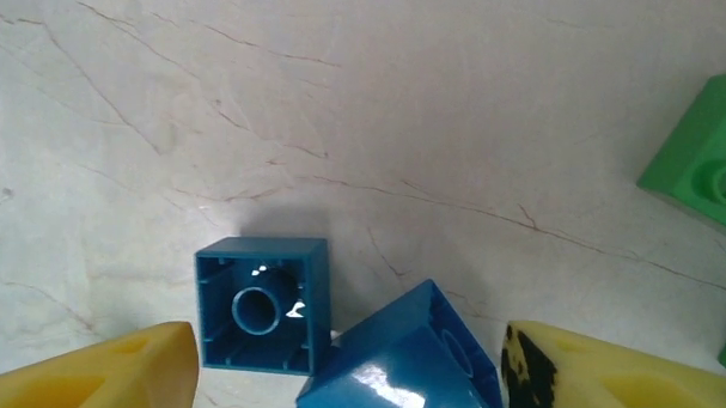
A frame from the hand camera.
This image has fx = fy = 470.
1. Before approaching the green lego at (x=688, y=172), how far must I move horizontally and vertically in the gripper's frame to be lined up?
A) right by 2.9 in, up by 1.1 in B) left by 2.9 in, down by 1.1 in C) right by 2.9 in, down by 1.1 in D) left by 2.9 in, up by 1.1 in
A)
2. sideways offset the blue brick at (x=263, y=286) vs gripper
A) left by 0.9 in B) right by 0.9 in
A)
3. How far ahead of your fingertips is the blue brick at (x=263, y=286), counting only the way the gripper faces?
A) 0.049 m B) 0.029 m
B)
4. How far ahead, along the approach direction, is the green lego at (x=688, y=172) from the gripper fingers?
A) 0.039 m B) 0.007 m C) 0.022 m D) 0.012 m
C)
